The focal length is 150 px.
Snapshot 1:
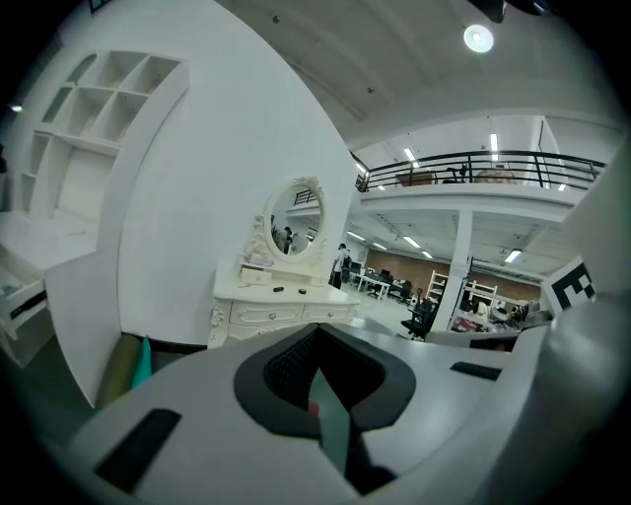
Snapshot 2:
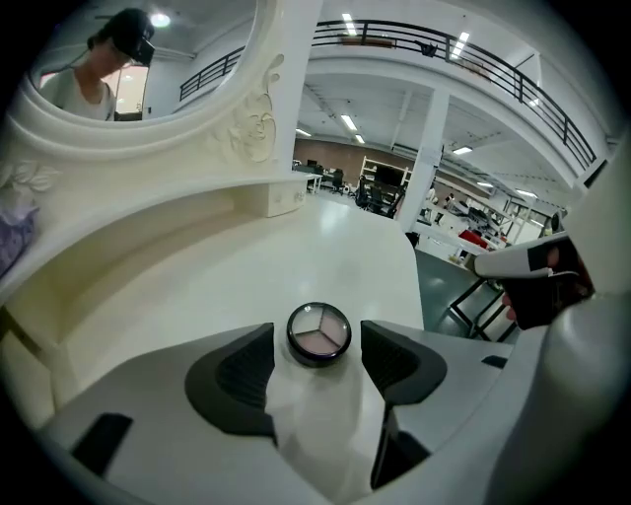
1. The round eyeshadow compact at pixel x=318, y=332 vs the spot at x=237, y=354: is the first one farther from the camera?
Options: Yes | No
Yes
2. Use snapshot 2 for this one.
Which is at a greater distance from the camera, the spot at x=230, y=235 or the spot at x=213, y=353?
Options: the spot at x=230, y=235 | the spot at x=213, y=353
the spot at x=230, y=235
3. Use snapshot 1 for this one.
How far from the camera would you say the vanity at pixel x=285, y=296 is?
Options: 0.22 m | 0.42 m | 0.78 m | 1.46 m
0.78 m
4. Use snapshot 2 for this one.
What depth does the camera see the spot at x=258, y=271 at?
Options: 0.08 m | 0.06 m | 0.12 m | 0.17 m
0.17 m
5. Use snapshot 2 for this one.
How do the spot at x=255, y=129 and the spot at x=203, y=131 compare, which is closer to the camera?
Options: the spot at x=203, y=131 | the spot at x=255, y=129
the spot at x=203, y=131
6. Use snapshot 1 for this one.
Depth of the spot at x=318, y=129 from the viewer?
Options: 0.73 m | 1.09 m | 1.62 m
1.09 m
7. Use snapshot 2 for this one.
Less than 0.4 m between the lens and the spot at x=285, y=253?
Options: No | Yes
Yes
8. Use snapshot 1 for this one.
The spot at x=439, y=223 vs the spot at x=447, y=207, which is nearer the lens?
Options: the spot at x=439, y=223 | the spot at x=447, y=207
the spot at x=447, y=207
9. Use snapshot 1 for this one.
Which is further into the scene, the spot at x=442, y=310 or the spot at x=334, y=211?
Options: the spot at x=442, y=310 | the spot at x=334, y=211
the spot at x=442, y=310
